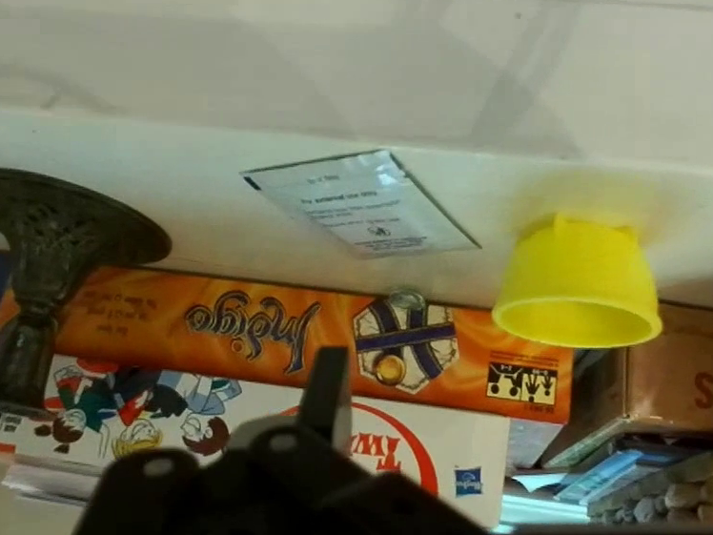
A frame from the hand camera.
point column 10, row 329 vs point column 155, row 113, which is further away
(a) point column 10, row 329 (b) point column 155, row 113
(a) point column 10, row 329
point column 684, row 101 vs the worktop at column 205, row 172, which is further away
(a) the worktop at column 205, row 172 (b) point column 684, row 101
(a) the worktop at column 205, row 172
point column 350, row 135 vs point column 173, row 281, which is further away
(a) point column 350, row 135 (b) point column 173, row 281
(b) point column 173, row 281
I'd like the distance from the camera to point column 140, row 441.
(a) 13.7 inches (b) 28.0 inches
(a) 13.7 inches
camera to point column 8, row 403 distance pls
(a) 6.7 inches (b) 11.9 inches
(b) 11.9 inches
